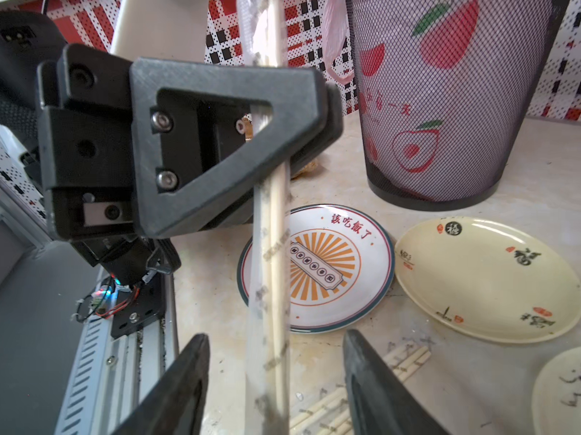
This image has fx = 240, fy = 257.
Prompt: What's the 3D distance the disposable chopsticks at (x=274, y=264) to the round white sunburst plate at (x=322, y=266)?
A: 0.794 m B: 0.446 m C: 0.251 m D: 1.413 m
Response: C

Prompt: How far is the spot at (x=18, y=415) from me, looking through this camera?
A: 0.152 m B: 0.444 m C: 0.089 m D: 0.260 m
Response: D

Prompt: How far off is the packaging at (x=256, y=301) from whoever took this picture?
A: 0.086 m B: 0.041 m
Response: A

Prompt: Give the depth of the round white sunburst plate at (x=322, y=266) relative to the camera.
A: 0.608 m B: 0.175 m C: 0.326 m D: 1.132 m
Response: C

